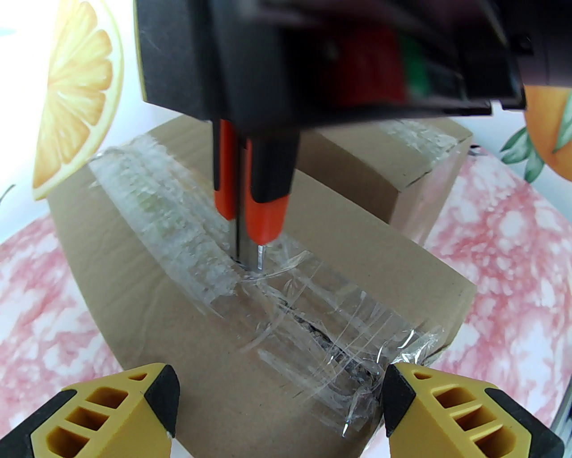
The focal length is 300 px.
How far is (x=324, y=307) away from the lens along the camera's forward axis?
113 millimetres

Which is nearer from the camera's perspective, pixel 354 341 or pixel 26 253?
pixel 354 341

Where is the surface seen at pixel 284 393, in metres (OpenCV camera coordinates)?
(0.002, 0.056, 0.093)

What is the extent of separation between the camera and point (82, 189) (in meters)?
0.161

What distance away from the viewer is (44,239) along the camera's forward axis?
1.142 ft

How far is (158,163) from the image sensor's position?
169mm

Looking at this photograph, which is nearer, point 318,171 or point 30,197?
point 318,171

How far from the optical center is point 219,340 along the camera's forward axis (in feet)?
0.346

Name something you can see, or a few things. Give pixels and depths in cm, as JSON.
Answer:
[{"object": "brown express box", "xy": [166, 281], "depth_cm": 12.1}, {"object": "tape", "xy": [321, 331], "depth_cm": 10.7}]

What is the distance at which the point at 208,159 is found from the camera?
6.64 inches

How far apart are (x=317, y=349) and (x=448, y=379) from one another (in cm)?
4.9

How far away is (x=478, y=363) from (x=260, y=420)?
0.273 metres

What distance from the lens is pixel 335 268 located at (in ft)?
0.408

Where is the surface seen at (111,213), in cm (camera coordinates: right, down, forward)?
(-9.2, -1.0, 14.6)

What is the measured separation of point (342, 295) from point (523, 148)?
2.054 feet

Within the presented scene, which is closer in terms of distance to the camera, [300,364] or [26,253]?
[300,364]

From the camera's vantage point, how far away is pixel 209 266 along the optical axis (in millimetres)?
125

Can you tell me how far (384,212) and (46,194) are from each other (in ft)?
1.680
